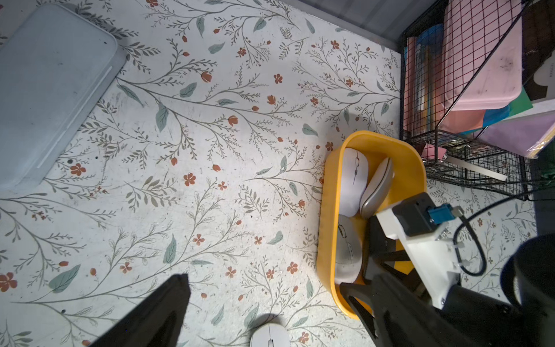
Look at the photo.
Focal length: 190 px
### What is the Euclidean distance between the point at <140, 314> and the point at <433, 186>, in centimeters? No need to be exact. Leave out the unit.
49

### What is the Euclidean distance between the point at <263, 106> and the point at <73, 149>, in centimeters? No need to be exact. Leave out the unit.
25

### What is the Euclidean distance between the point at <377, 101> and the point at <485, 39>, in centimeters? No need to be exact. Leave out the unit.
16

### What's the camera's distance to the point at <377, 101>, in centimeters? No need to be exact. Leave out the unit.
39

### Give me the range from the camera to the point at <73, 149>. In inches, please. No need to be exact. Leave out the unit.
9

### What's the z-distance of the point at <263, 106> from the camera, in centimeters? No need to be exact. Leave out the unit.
32

